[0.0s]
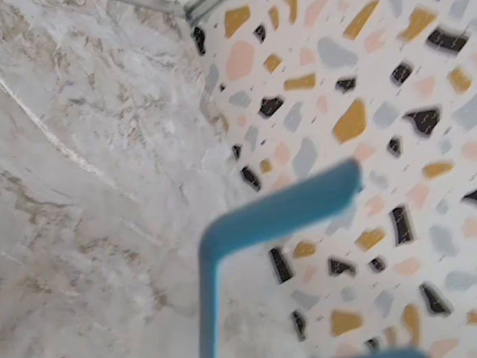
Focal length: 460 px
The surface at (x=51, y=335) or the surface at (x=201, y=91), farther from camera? the surface at (x=201, y=91)
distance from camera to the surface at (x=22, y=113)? 0.424 metres
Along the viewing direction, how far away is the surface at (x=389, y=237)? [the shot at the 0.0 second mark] 0.752 metres
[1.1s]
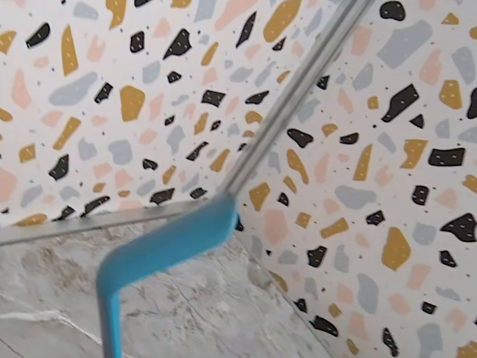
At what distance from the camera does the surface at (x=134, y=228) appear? 0.717 metres
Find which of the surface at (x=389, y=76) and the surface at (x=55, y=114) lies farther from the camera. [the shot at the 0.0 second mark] the surface at (x=389, y=76)
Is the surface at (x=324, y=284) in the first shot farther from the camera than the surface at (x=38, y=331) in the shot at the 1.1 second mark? yes
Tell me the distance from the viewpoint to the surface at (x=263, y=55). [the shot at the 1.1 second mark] 0.751 metres
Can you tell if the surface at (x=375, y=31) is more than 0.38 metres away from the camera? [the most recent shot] yes
